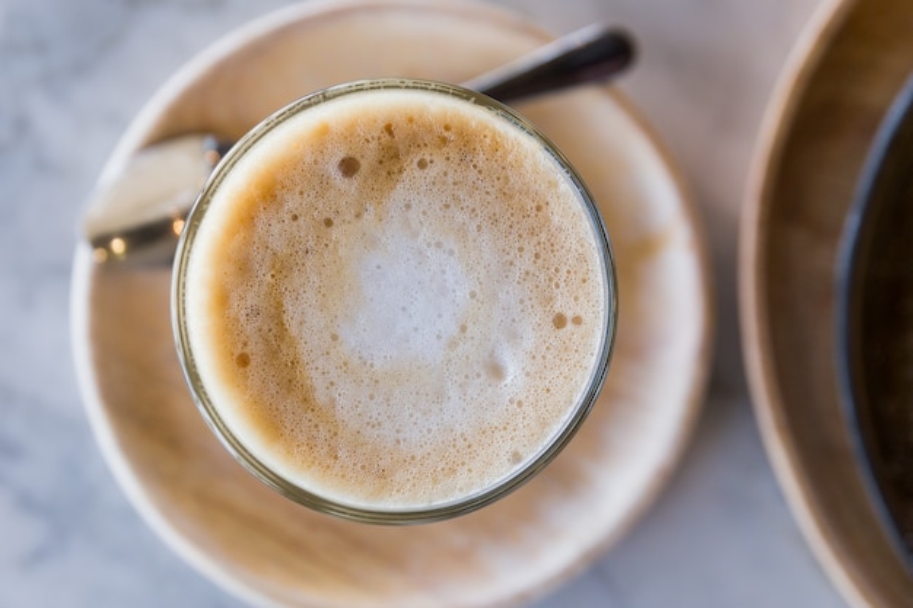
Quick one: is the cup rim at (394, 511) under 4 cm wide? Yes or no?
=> no
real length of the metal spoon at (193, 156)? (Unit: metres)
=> approx. 0.131 m
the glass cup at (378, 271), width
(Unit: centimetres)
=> approx. 8.5 cm
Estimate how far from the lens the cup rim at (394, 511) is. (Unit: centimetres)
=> approx. 28.9 cm
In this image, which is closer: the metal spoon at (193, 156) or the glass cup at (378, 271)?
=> the glass cup
